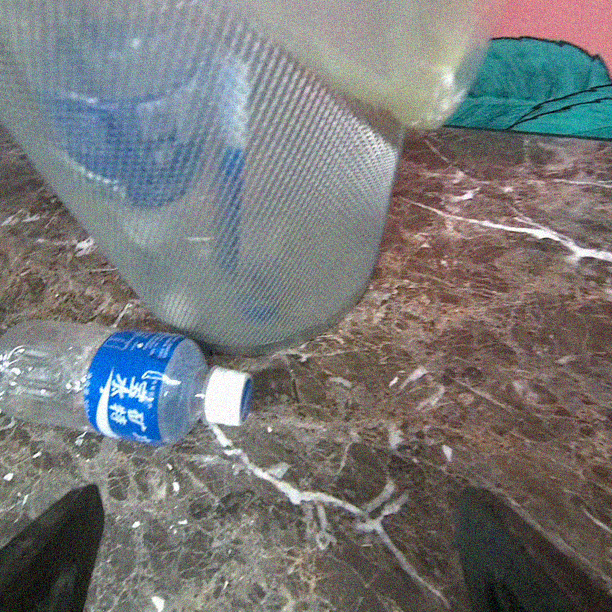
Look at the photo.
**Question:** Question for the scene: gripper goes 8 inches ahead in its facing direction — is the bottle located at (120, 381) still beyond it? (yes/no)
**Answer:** No.

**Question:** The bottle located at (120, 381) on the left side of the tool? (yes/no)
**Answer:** Yes.

